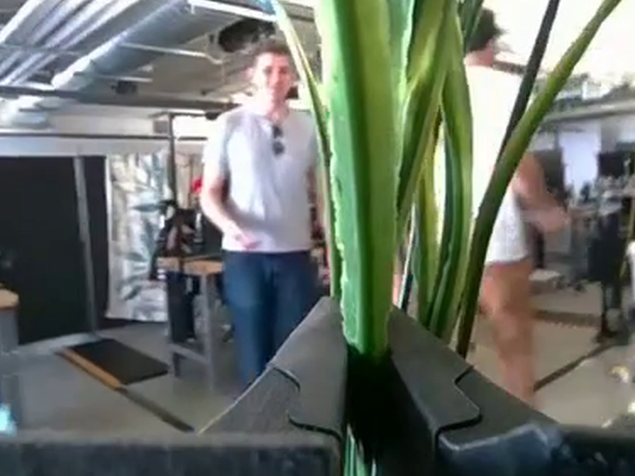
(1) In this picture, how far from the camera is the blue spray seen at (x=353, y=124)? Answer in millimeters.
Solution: 73 millimeters
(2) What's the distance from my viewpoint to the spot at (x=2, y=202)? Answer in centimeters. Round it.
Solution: 430 centimeters
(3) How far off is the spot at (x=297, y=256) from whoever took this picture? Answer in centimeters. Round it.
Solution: 236 centimeters
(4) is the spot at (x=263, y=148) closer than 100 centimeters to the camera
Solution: no
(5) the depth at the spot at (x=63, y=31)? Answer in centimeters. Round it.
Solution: 427 centimeters
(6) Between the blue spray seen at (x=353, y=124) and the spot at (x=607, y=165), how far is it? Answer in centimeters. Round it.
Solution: 545 centimeters
